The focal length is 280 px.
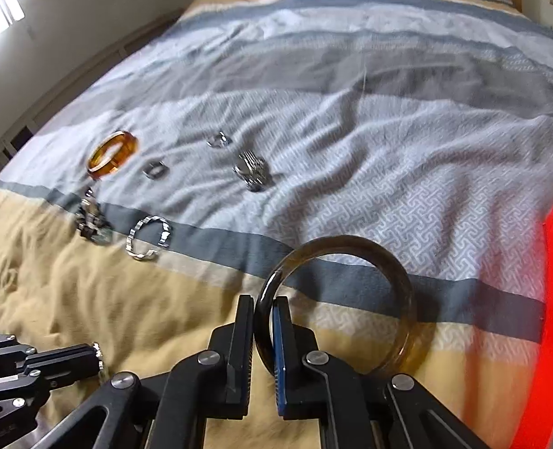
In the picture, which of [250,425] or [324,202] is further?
[324,202]

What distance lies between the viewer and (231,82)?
32.8cm

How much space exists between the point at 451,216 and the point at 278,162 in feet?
0.436

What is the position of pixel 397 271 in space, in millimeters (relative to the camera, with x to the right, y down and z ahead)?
(56, 21, 119)

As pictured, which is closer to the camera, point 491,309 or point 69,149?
point 491,309

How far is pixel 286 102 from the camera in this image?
0.264 meters

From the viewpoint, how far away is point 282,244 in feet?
0.537

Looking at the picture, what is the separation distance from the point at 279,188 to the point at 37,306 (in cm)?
24.1

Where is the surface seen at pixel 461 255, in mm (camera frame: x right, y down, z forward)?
(100, 16, 125)

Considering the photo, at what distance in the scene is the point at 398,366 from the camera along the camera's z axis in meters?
0.104

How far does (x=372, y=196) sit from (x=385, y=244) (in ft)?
0.121

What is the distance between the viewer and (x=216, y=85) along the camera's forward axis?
33.0 centimetres

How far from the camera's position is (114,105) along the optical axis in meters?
0.436

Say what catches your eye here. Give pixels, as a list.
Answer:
- dark bangle (346,300)

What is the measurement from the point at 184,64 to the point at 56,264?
45.2 centimetres

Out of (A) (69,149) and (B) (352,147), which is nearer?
(B) (352,147)

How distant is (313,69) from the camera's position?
30.2cm

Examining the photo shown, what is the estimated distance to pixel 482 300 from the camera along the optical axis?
10.7cm
